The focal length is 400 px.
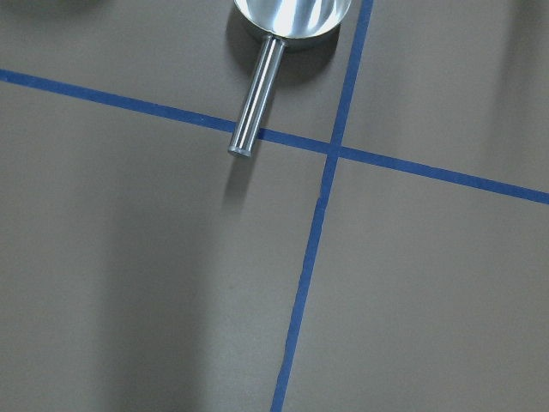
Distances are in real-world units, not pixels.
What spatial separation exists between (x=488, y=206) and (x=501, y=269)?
0.194 ft

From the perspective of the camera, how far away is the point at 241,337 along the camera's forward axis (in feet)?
1.146

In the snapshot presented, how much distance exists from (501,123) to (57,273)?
1.361ft

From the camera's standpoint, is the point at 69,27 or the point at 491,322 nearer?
the point at 69,27

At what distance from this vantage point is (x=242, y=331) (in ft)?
1.146

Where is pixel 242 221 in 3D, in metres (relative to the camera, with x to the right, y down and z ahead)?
(-0.029, 0.015, 0.348)

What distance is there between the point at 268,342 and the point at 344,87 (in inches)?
9.29

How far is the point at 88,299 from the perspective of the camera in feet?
1.121

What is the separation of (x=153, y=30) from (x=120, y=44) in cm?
3.0

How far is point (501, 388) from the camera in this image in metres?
0.362

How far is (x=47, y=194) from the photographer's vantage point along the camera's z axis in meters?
0.339

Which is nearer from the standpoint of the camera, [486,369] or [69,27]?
[69,27]

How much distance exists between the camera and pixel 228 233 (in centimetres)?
34.8

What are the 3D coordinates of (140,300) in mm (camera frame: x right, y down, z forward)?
(-117, 83, 344)

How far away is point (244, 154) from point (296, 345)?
7.01 inches

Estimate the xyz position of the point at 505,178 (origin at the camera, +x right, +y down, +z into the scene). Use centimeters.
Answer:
(20.9, -2.4, 36.0)

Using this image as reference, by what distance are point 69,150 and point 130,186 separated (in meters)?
0.060

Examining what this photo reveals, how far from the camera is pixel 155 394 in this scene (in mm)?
346

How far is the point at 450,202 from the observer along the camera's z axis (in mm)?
358

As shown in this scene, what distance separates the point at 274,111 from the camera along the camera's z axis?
34.8cm
